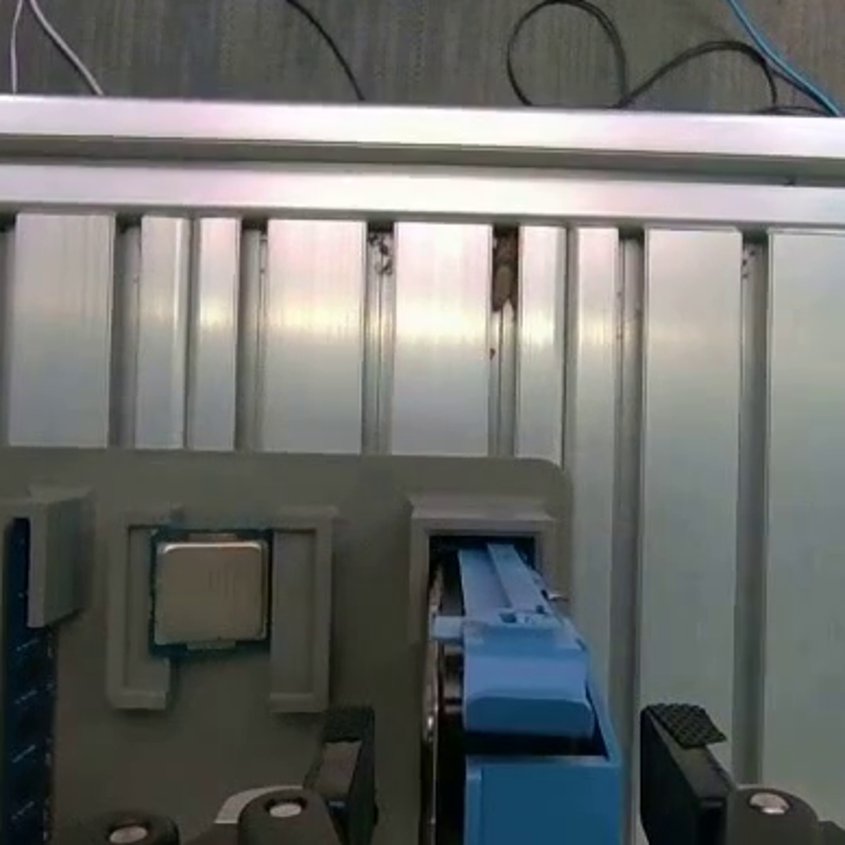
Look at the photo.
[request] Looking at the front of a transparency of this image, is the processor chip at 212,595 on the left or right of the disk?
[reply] left
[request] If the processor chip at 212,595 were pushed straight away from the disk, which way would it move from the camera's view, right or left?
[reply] left
